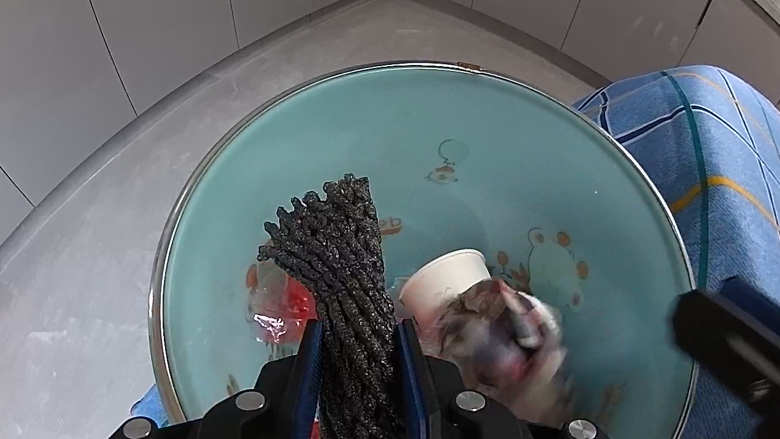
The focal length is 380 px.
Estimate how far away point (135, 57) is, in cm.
76.9
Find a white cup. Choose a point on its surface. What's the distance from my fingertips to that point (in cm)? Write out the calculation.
Where the fingertips would meet: pixel (356, 337), depth ≈ 13.1 cm
White cup: pixel (446, 276), depth ≈ 24.3 cm
Forward = object depth − fingertip depth = 24.3 − 13.1 = 11.2 cm
Right of the fingertips ≈ 5.9 cm
Down from the fingertips ≈ -1.0 cm
Total distance = √(forward² + right² + down²) = √(11.2² + 5.9² + (-1.0)²) = 12.7 cm
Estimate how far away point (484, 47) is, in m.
1.282
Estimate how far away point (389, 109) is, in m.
0.189
